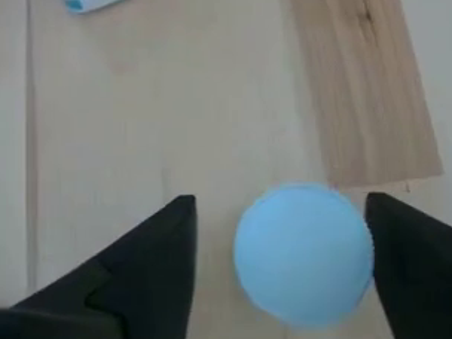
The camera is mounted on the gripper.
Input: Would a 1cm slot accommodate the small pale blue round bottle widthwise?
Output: no
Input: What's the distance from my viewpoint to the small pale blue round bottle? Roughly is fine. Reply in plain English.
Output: It's about 9cm away.
